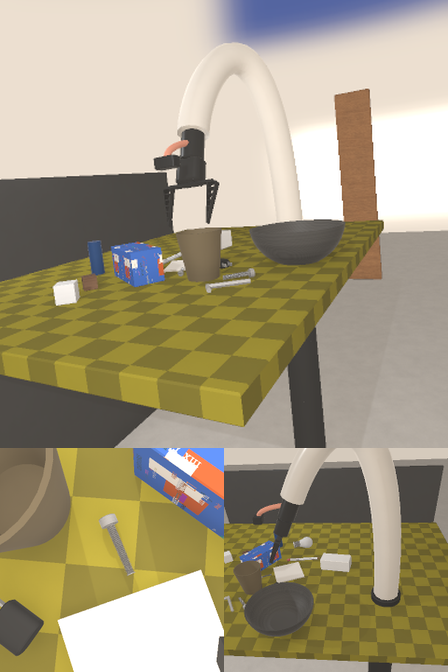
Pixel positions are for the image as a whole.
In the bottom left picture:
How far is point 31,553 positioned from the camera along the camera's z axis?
21.2 centimetres

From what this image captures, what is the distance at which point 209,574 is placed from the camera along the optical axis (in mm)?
201

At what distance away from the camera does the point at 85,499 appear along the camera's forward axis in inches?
8.26

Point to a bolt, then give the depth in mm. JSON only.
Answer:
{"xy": [116, 538], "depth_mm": 199}

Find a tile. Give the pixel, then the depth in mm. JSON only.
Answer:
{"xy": [150, 653], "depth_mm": 198}

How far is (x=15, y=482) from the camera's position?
0.210 meters

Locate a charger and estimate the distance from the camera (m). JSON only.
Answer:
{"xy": [11, 624], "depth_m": 0.194}
